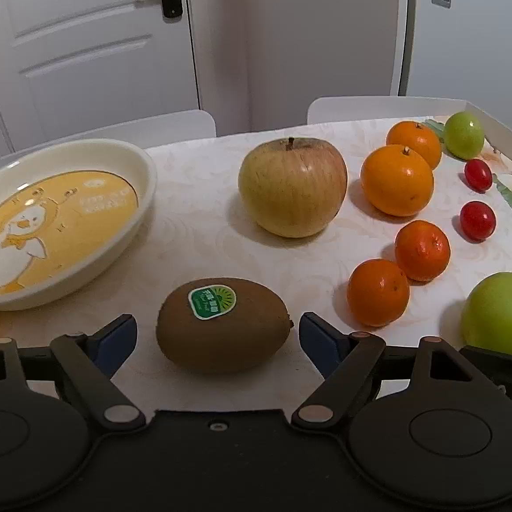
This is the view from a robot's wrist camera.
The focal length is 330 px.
1. I'd like to know which is nearer the camera: the kiwi or the large apple at <293, 182>.
The kiwi is closer.
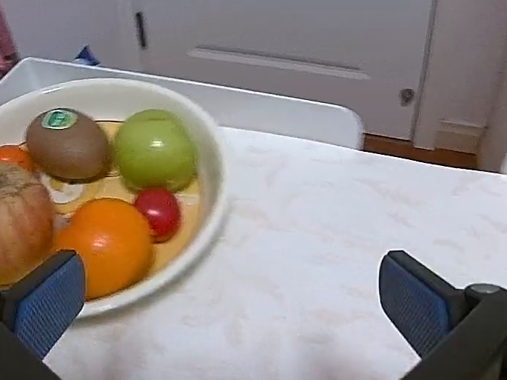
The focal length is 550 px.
2. I'd like to know which is nearer the camera: the red tomato at <156, 205> or the bowl.
The red tomato is closer.
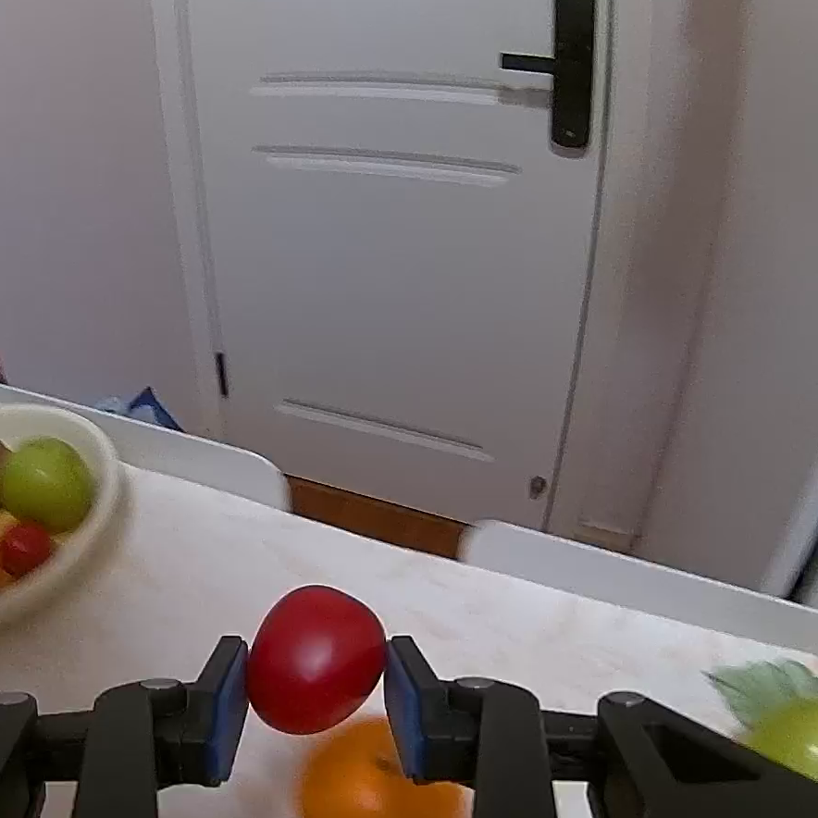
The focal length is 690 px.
3. I'd like to know which is nearer the camera: the green apple at <47, 486> or the white bowl.
The green apple is closer.
